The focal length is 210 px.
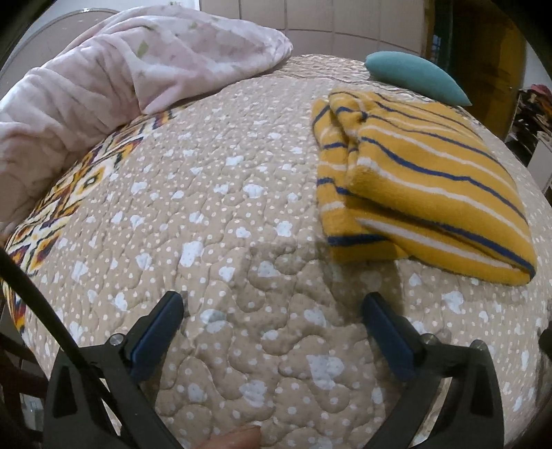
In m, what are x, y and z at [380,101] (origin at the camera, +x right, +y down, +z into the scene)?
(0.104, -0.126, 0.158)

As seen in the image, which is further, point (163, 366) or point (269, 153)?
point (269, 153)

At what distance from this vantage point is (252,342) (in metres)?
0.09

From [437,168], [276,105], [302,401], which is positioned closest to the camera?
[302,401]

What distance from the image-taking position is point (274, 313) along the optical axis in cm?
10.1

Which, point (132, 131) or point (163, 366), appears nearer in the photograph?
point (163, 366)

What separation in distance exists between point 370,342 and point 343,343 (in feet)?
0.05

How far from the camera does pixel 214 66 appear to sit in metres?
0.37

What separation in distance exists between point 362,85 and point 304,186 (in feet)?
1.67

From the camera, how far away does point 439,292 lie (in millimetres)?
98

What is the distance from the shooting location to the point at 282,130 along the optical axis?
0.23m

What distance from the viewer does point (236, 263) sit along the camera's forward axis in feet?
0.39

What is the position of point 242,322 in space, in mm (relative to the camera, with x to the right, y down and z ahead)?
(-15, 45, 98)

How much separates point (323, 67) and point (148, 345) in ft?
3.31

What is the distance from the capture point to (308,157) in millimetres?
187

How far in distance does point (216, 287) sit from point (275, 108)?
0.27 m

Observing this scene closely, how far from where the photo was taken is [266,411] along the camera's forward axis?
67 millimetres
